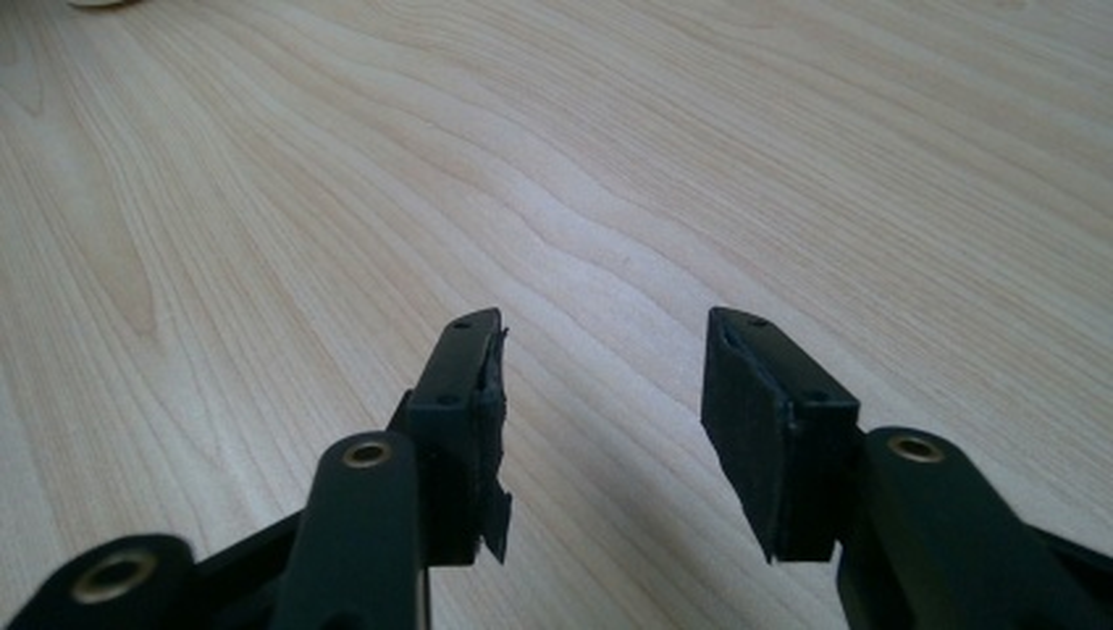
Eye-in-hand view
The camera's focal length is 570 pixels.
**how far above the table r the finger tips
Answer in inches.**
1.4 in

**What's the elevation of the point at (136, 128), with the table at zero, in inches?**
0.0 in

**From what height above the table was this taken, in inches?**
5.4 in

